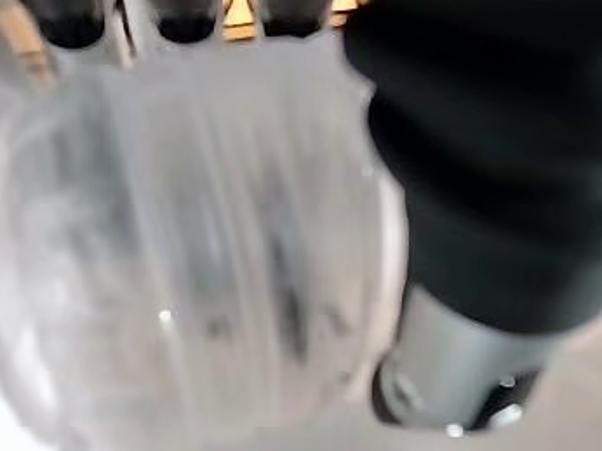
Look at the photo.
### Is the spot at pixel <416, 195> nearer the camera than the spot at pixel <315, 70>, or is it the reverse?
The spot at pixel <416, 195>.

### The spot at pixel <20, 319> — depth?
13.3 cm.

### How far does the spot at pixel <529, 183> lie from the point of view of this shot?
6.4 cm.

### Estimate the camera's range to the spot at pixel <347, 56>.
7.2 cm.

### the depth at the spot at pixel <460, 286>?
7.7 cm.

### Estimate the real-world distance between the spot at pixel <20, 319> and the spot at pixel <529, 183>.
12.2 cm.

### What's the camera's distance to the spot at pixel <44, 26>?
11.4 cm.

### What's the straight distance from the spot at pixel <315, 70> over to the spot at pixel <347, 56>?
5.4 cm.

